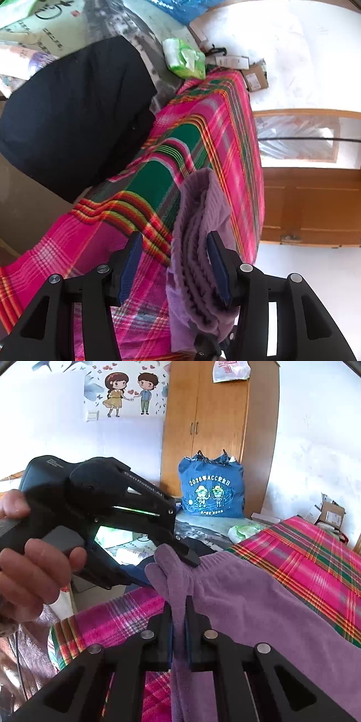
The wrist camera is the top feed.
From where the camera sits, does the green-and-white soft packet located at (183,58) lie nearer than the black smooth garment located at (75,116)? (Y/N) N
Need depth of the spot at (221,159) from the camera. 263 mm
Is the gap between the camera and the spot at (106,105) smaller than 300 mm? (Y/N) Y
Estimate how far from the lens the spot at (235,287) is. 64 mm
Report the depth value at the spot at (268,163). 1912 mm
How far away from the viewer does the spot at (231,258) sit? 83 mm
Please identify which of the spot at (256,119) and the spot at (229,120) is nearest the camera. the spot at (229,120)
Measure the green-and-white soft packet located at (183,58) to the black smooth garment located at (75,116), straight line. 296 mm
